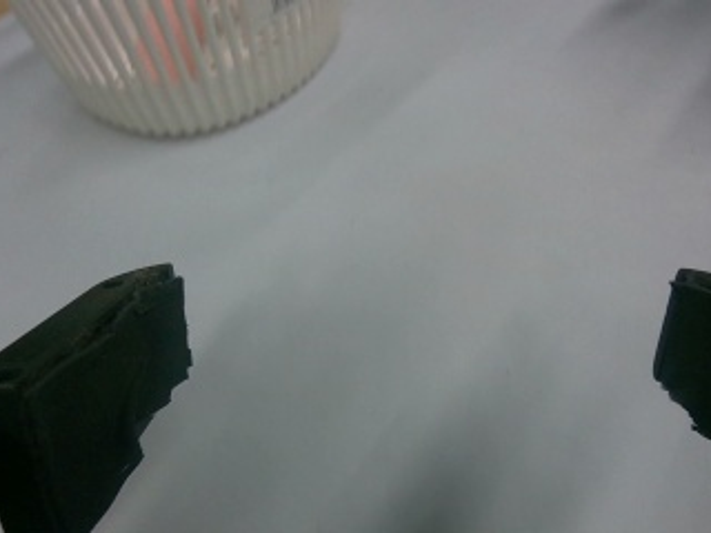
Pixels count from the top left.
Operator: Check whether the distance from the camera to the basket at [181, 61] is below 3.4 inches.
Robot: no
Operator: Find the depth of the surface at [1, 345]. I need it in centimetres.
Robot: 18 centimetres
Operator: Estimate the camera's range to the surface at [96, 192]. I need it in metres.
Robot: 0.22 metres
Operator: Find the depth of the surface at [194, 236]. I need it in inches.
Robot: 8 inches
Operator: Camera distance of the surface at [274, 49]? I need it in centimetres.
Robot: 22 centimetres
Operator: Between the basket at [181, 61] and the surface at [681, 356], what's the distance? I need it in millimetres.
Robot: 200 millimetres
